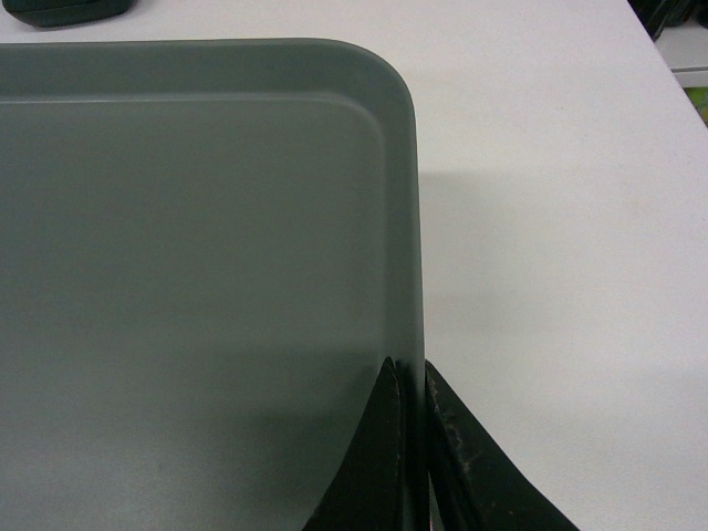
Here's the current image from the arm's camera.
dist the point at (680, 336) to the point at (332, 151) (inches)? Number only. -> 6.4
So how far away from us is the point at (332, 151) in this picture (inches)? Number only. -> 5.5
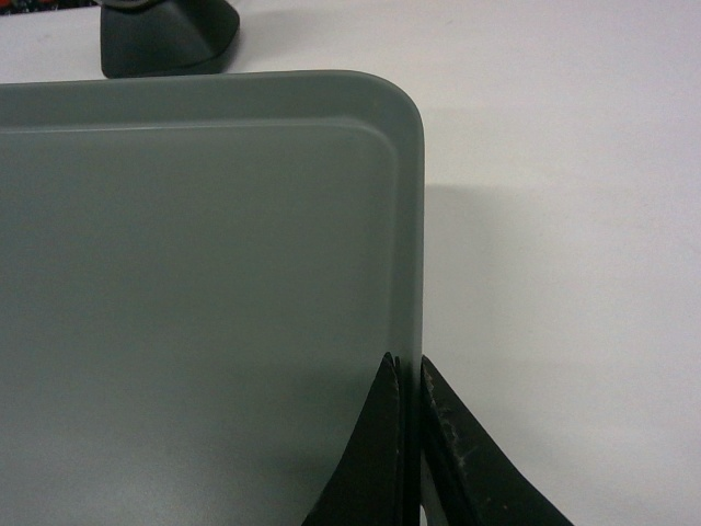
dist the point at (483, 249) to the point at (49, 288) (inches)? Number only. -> 6.4
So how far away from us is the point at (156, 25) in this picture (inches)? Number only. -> 11.8
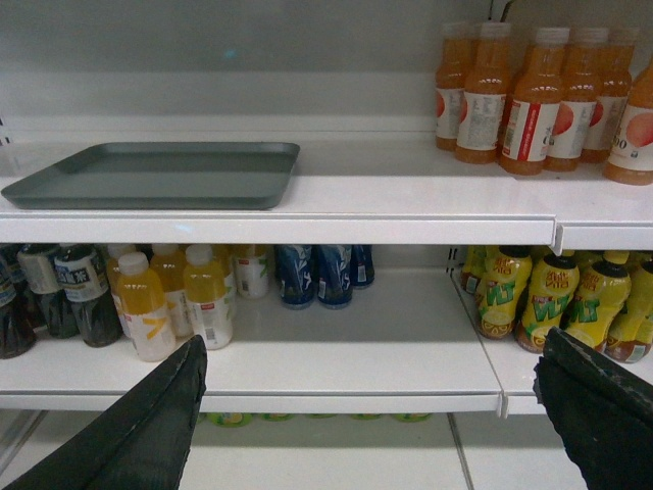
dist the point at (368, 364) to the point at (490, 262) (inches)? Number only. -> 10.5
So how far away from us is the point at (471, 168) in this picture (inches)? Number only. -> 24.9
